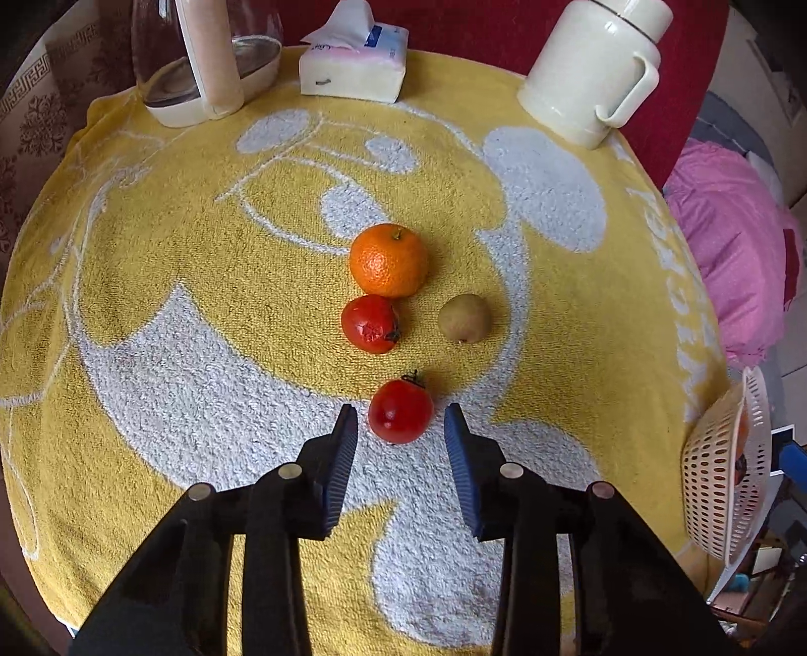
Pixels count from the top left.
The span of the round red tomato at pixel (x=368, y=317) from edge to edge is 2.6 cm.
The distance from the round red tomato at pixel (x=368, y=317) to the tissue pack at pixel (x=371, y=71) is 22.5 cm.
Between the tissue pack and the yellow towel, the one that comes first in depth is the yellow towel.
